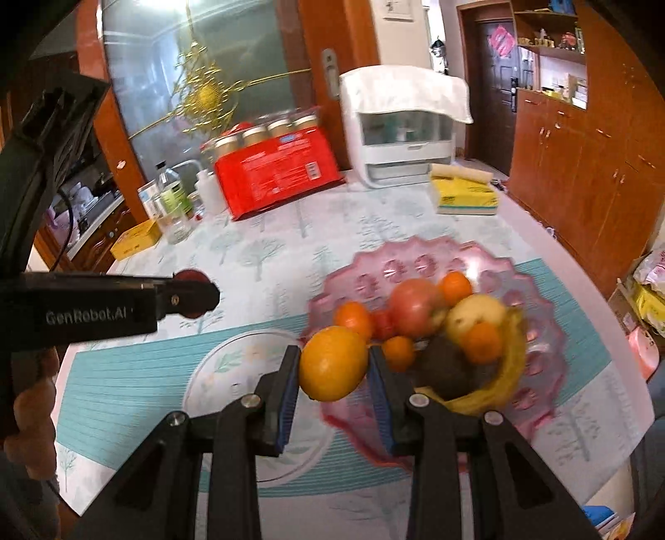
Seen from the camera, pixel <355, 234> lies at a depth of 460 millimetres.
The distance from the camera to pixel <347, 82> is 394 millimetres.
In this image, the depth of pixel <442, 246> is roughly 308 millimetres.
